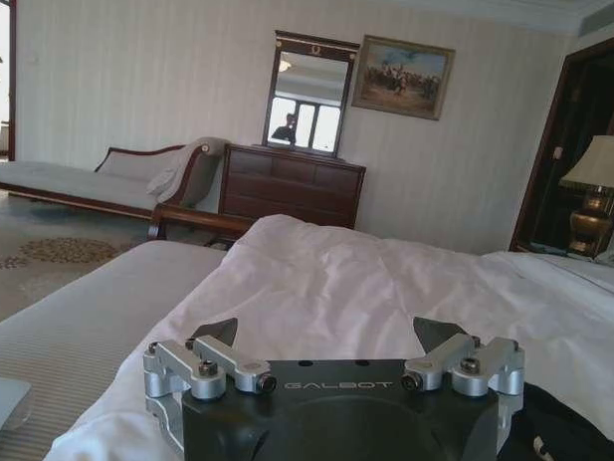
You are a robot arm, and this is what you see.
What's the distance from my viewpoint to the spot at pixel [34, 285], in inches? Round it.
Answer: 81
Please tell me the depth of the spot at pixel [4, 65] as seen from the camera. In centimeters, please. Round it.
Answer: 375
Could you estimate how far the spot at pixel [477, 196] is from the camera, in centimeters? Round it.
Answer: 362
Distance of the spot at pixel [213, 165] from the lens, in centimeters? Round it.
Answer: 328
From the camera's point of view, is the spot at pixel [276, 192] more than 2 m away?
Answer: yes
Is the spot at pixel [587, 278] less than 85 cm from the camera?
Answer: no
